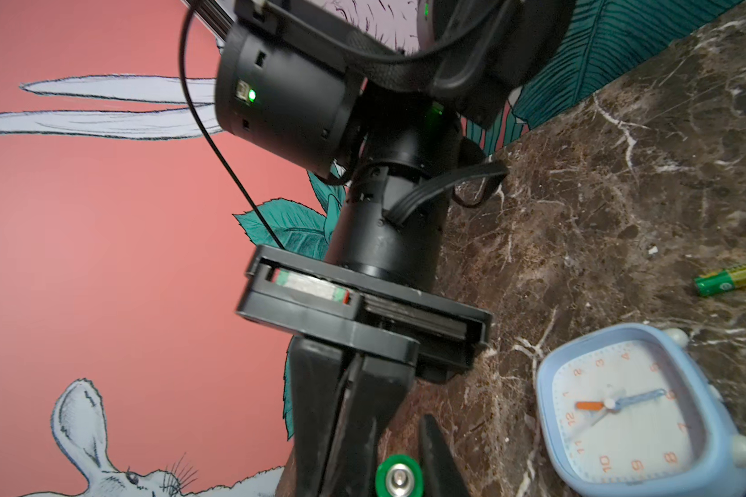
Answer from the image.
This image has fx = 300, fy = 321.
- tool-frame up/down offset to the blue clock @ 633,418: 0.069 m down.
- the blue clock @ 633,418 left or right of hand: Right.
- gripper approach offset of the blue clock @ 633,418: 0.056 m.
